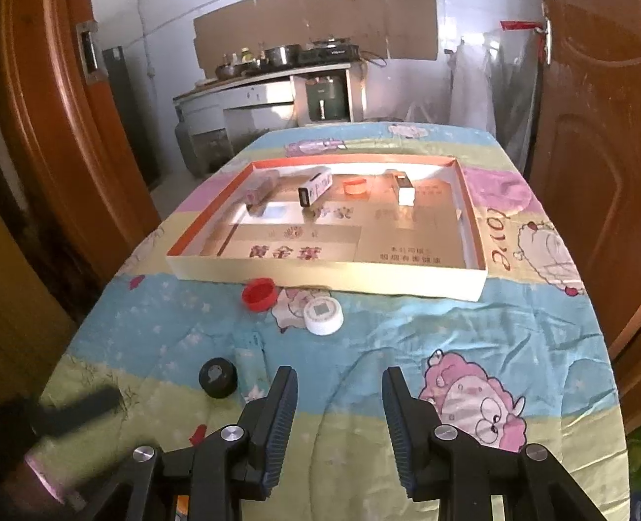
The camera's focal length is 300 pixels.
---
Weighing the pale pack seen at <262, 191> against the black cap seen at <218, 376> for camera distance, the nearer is the black cap.
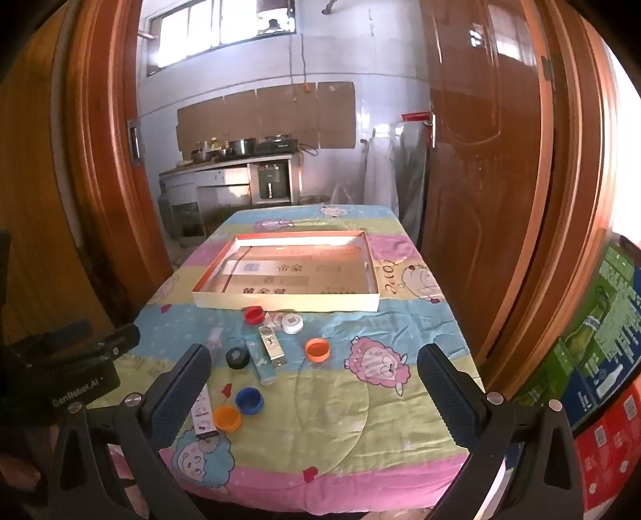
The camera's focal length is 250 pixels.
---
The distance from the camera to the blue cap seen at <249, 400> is 23.9 cm.
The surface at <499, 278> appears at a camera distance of 53.2 cm.
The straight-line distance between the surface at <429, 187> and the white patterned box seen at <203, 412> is 131.2 cm.
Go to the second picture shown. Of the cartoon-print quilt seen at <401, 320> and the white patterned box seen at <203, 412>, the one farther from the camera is the cartoon-print quilt.
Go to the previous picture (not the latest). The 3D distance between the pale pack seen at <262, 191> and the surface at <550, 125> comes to 98.4 cm.
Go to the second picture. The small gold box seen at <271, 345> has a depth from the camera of 29.5 cm.
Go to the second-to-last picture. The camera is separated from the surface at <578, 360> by 16.0 cm.
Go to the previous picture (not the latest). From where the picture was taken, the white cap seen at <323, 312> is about 22.4 cm away.
